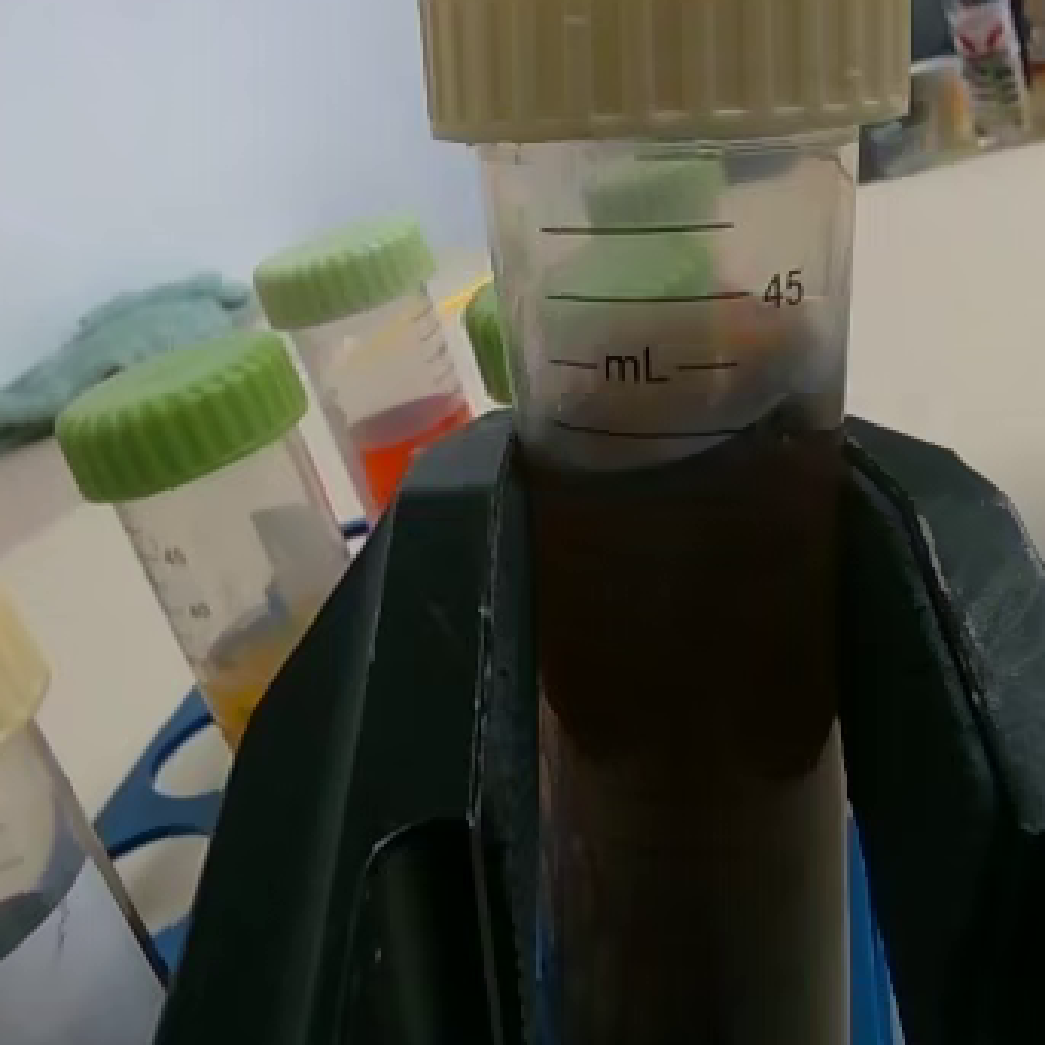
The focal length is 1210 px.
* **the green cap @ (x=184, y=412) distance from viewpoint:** 0.16 m.
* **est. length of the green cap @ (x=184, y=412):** 0.03 m.
